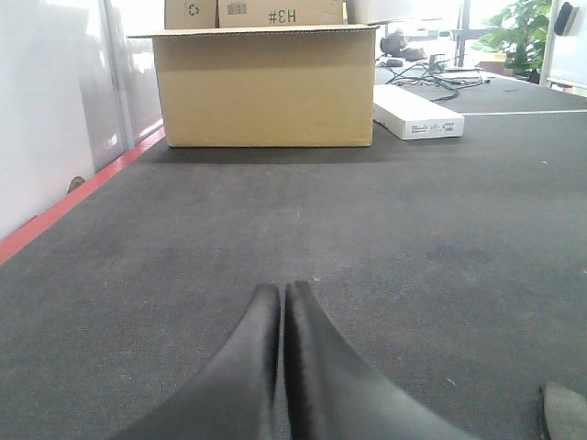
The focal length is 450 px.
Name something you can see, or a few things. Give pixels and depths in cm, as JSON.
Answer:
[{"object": "white panel", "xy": [55, 120], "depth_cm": 79.1}]

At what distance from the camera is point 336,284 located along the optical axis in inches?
18.42

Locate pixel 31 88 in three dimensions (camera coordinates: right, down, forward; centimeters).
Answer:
(-39.6, -17.9, 72.4)

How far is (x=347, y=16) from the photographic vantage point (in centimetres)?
90.7

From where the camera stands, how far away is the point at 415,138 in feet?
3.38

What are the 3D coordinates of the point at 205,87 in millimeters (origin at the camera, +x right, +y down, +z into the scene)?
(-161, -241, 964)

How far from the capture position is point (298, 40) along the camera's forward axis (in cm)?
90.9

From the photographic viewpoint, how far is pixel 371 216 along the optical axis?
627 millimetres

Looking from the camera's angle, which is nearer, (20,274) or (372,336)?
(372,336)

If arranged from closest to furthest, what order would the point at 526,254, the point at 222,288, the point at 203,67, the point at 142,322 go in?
the point at 142,322 < the point at 222,288 < the point at 526,254 < the point at 203,67

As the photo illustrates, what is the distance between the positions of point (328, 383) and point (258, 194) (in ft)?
2.16

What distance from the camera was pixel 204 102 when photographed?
976mm

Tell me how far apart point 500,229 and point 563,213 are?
0.376ft

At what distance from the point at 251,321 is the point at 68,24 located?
91.2cm

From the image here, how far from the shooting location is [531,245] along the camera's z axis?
0.53 metres

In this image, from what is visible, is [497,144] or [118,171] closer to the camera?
[118,171]

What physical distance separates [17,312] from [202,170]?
1.520ft

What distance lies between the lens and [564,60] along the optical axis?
167.4cm
